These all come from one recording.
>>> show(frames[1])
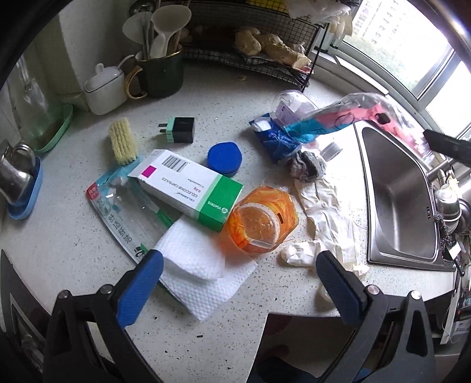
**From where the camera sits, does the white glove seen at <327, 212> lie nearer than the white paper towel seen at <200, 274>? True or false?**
false

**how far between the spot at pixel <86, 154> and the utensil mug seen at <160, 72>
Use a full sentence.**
The Euclidean distance from the spot at pixel <86, 154> to the utensil mug seen at <160, 72> measures 0.171 m.

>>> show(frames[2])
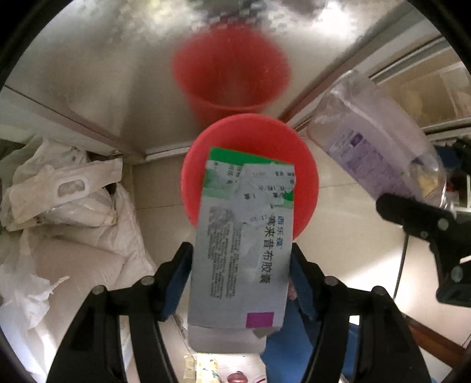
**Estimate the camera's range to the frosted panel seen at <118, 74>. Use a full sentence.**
From the lens, the frosted panel seen at <118, 74> is about 0.098 m away.

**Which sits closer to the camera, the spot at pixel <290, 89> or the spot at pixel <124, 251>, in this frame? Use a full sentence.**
Of the spot at pixel <290, 89> and the spot at pixel <124, 251>, the camera is closer to the spot at pixel <290, 89>.

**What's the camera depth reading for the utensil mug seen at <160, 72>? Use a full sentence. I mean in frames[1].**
The estimated depth of the utensil mug seen at <160, 72> from the camera is 0.211 m.

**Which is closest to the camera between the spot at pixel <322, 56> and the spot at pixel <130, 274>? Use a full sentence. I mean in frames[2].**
Looking at the spot at pixel <322, 56> and the spot at pixel <130, 274>, what sits nearer the lens is the spot at pixel <322, 56>.

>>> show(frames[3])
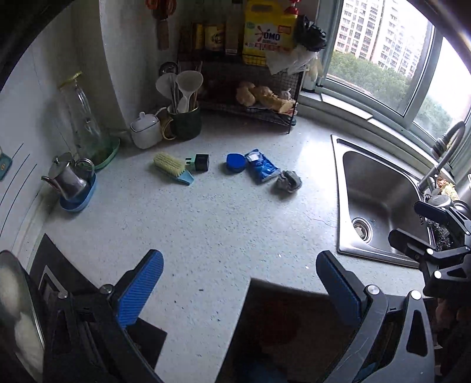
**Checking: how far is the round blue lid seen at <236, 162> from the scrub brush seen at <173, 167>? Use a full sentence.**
The round blue lid seen at <236, 162> and the scrub brush seen at <173, 167> are 0.126 m apart.

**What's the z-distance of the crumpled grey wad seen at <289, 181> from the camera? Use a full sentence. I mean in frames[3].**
Along the camera's viewing axis, the crumpled grey wad seen at <289, 181> is 0.333 m out.

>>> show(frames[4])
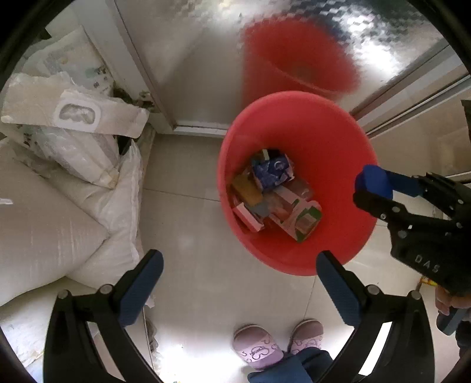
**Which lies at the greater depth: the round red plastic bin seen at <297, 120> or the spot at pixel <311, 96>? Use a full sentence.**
Of the round red plastic bin seen at <297, 120> and the spot at pixel <311, 96>, the one with the larger depth is the round red plastic bin seen at <297, 120>.

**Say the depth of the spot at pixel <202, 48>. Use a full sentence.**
Along the camera's viewing axis, the spot at pixel <202, 48> is 0.132 m out.

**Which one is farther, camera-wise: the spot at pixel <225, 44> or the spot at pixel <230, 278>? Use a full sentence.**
Of the spot at pixel <225, 44> and the spot at pixel <230, 278>, the one with the larger depth is the spot at pixel <230, 278>.

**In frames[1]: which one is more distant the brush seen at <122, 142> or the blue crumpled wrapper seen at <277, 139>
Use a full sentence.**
Comparing how far the brush seen at <122, 142> and the blue crumpled wrapper seen at <277, 139> are from the camera, the farther is the blue crumpled wrapper.

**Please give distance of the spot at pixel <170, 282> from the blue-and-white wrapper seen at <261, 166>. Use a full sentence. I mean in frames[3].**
The 3D distance between the spot at pixel <170, 282> and the blue-and-white wrapper seen at <261, 166> comes to 0.270 m.

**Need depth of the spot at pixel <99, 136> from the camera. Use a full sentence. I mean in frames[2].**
From where the picture was taken, the spot at pixel <99, 136> is about 0.190 m away.

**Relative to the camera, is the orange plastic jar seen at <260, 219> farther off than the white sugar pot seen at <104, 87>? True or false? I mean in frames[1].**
false

